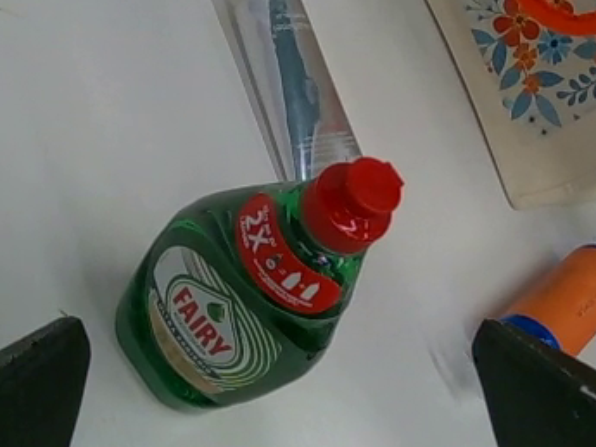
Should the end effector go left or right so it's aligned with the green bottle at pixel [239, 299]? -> I'm going with left.
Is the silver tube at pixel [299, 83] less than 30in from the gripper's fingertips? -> yep
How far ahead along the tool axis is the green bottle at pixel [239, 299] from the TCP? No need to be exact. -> Close to 0.07m.
